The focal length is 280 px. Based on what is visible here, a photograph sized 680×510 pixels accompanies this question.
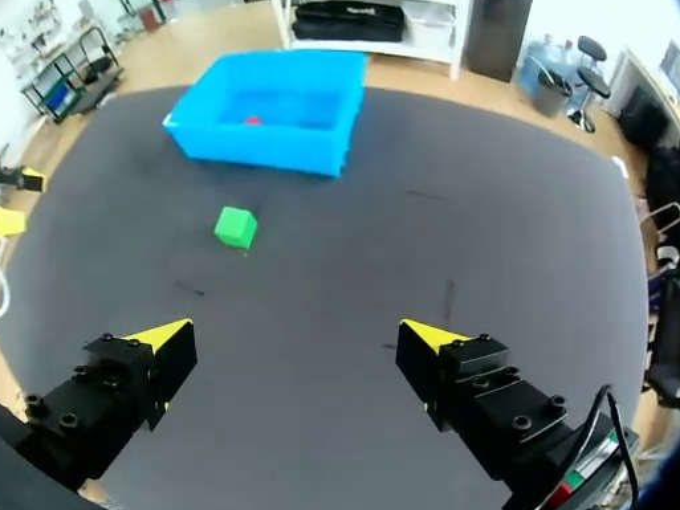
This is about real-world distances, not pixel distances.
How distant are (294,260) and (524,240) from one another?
0.254 metres

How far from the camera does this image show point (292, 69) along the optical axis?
1.083 feet

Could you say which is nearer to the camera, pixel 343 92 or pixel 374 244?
pixel 374 244

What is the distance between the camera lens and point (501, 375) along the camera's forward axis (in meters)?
0.072

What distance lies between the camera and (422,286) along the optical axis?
258 mm

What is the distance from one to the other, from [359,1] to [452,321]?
2.039 metres

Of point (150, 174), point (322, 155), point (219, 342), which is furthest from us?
point (150, 174)

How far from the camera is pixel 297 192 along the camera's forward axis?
304mm

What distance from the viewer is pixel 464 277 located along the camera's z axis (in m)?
0.258

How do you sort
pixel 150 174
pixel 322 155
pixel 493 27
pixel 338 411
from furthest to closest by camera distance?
pixel 493 27
pixel 150 174
pixel 322 155
pixel 338 411

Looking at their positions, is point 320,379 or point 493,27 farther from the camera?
point 493,27

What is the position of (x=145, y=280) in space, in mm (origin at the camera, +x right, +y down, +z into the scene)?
(-225, 35, 271)

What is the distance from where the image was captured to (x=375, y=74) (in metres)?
1.453

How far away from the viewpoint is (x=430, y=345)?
90 mm

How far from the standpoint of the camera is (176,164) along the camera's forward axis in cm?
33.3

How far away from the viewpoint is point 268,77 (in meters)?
0.347

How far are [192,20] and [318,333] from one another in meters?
3.957

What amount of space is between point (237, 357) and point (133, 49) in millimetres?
4177

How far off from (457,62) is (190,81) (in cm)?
188.6

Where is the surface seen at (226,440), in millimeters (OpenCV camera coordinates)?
(-99, 179, 206)

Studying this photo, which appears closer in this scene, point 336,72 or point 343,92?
point 336,72

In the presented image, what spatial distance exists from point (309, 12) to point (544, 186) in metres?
1.805

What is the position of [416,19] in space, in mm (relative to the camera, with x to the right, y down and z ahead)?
(505, -1335, 1154)
